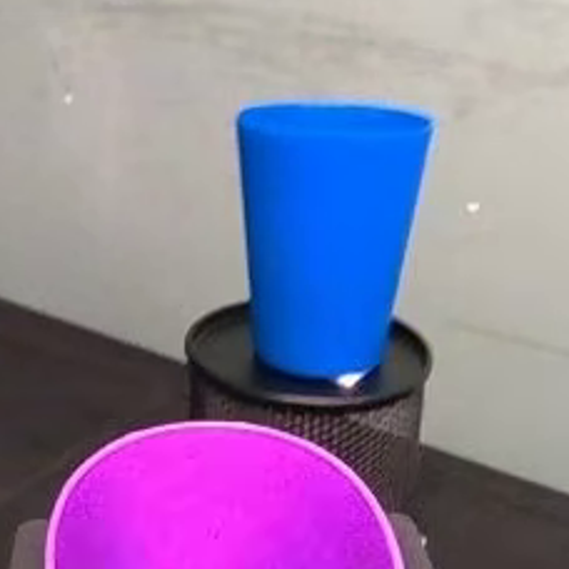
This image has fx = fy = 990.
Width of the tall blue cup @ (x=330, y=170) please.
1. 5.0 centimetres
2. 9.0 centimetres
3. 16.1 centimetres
1
